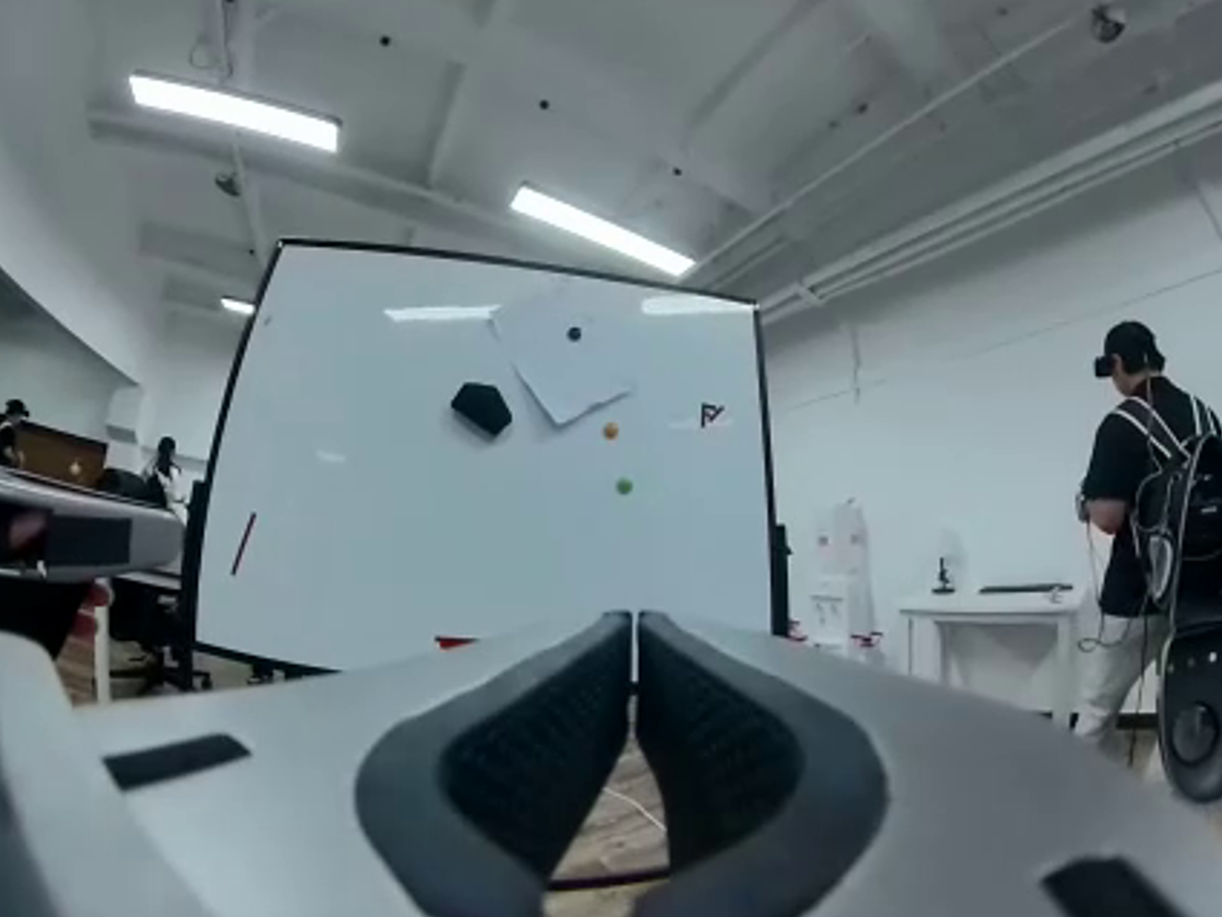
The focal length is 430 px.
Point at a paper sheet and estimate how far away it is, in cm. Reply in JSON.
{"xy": [576, 378], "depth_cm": 92.9}
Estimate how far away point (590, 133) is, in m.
2.831
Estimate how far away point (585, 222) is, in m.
2.471
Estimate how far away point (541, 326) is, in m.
0.944
